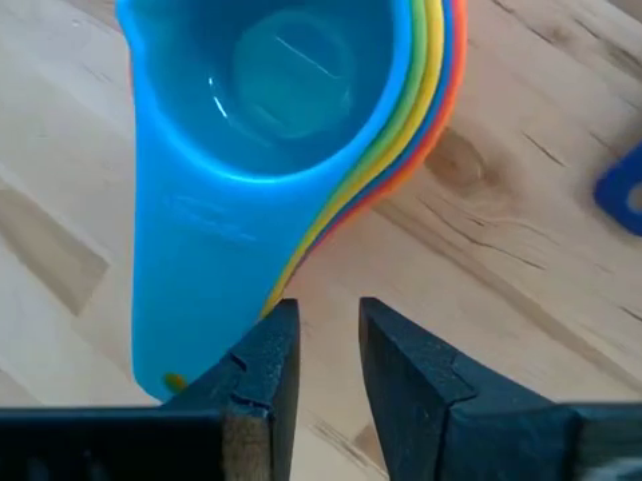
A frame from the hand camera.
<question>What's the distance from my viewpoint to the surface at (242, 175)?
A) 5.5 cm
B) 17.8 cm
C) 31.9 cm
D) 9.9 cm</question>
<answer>D)</answer>
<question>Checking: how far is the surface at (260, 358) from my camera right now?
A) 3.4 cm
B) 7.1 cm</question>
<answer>B)</answer>
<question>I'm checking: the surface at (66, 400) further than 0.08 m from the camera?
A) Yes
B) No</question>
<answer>A)</answer>
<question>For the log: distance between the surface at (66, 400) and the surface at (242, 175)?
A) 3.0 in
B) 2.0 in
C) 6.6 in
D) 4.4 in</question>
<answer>C)</answer>
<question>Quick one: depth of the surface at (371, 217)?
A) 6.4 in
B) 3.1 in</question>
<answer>A)</answer>
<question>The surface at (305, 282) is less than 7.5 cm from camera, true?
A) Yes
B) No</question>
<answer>B)</answer>
